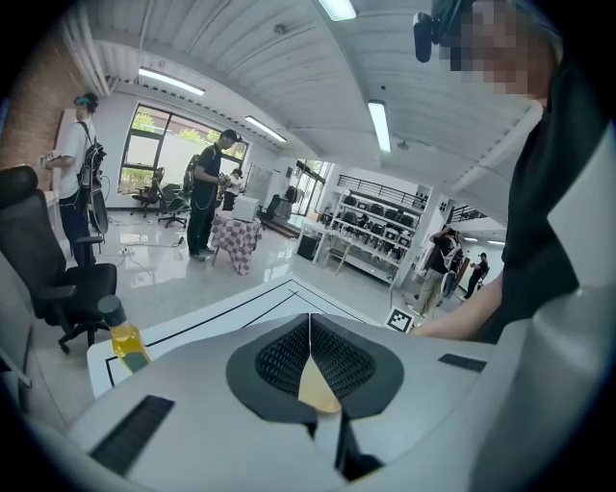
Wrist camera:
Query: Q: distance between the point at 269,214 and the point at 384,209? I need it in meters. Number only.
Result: 3.447
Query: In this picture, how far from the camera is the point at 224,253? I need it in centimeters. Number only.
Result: 235.5
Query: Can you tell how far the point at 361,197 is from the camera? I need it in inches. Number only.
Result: 154.2
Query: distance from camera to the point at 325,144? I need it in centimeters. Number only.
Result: 370.6
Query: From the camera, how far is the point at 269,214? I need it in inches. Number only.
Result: 181.3
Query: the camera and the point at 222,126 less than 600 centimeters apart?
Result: Yes
